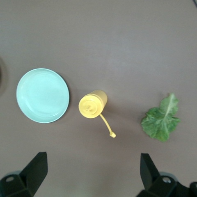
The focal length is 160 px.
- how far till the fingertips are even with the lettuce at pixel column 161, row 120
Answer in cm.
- Approx. 37.4 cm
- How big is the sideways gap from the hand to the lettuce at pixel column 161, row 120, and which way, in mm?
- 206 mm right
